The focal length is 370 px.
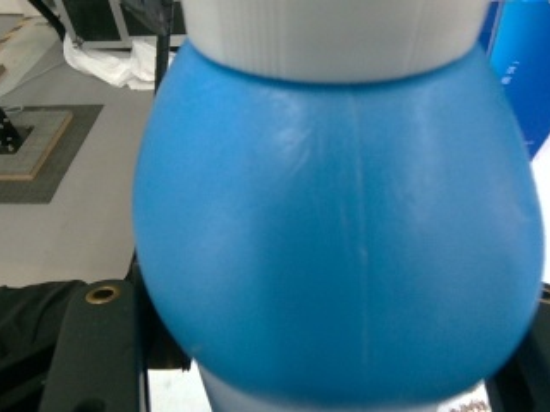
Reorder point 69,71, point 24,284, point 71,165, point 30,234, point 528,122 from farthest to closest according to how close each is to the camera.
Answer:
point 69,71
point 71,165
point 30,234
point 24,284
point 528,122

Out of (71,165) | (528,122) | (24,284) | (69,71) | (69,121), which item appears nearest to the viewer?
(528,122)

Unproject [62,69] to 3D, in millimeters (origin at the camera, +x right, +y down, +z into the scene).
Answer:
(-1075, -693, 1850)

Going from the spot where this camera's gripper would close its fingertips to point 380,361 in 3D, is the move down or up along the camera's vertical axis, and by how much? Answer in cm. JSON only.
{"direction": "down", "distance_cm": 1.8}

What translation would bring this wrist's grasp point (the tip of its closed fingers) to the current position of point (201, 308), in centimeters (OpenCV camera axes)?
(-1.7, 1.0, -5.2)

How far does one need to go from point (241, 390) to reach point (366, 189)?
41mm

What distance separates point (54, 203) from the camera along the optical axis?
1254 mm

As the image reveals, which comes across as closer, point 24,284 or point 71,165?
point 24,284

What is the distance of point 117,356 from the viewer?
6.5cm

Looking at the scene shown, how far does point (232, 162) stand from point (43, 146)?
1636 mm

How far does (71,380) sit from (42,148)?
1.618 m

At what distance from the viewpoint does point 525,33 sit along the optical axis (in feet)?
0.943

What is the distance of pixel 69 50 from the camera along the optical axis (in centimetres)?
182.1

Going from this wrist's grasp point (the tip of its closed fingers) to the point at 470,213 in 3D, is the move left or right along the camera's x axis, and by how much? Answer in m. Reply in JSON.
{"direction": "right", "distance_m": 0.024}

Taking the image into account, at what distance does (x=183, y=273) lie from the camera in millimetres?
61

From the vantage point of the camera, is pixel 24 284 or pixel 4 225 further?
pixel 4 225

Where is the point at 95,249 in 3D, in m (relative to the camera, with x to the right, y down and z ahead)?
(-0.550, 0.134, 1.126)

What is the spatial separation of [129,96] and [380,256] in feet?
5.995

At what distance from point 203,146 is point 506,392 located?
0.076 metres

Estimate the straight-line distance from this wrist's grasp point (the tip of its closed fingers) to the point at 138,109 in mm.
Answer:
1673

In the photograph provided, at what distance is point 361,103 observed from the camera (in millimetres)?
51

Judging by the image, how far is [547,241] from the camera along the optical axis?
32.6 centimetres

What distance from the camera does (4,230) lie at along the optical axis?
118.1 centimetres

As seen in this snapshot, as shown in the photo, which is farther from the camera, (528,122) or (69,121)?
(69,121)

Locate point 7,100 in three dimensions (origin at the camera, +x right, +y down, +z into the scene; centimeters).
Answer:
(-123.6, -49.0, 167.9)

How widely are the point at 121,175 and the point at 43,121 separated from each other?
1.690ft

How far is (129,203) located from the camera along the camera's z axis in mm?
1244
